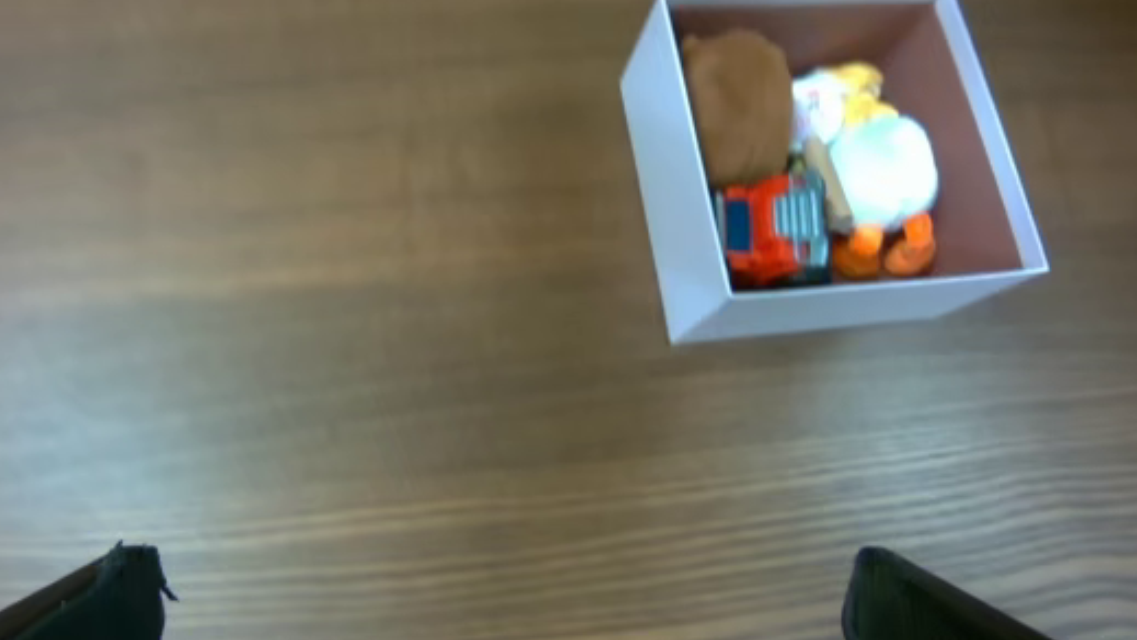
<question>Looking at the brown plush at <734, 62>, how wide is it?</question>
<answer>5.5 centimetres</answer>
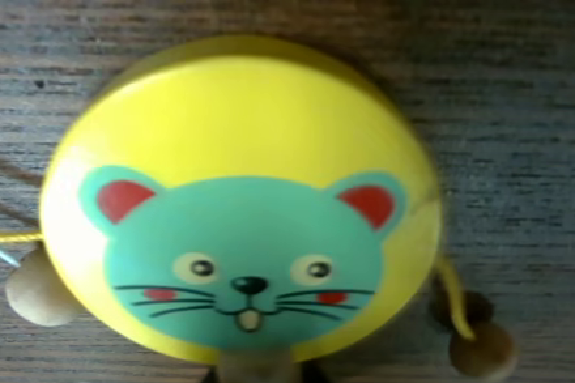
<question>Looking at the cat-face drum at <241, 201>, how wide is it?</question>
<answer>4.5 centimetres</answer>
